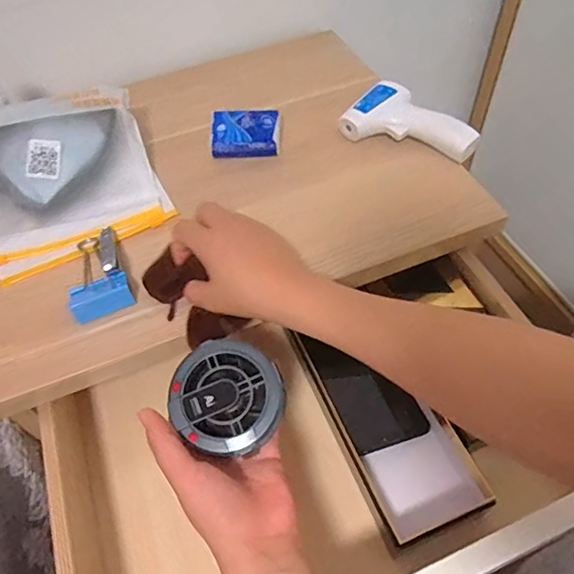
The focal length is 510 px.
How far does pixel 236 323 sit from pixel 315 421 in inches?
5.68

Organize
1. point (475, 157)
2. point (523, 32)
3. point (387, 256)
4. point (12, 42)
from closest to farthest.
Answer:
point (387, 256), point (12, 42), point (523, 32), point (475, 157)

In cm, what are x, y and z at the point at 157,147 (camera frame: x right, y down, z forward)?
(-14.5, -15.7, 57.5)

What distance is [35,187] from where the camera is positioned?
0.502 m

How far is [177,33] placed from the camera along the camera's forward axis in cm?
67.1

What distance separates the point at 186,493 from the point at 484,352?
0.203 m

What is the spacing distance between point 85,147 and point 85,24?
22.7 cm

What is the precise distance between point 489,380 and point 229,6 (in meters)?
0.577

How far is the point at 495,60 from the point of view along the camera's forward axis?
829mm

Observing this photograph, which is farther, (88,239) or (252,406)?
(88,239)

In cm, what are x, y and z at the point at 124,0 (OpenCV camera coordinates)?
(-20.0, -35.3, 63.2)

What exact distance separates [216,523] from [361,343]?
14.5cm

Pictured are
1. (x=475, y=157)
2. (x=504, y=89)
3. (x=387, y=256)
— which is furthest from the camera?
(x=475, y=157)

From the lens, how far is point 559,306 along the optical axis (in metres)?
0.941

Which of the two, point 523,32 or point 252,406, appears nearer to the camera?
point 252,406

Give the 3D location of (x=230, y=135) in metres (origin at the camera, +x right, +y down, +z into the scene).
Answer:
(-0.061, -0.163, 0.550)

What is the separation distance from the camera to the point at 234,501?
32.7cm

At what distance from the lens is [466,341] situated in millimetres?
307

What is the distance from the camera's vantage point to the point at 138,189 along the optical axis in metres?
0.525

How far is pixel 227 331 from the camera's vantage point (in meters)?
0.424

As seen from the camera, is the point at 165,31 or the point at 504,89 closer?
the point at 165,31

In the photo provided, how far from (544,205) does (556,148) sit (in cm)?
11.0

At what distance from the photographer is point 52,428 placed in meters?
0.439
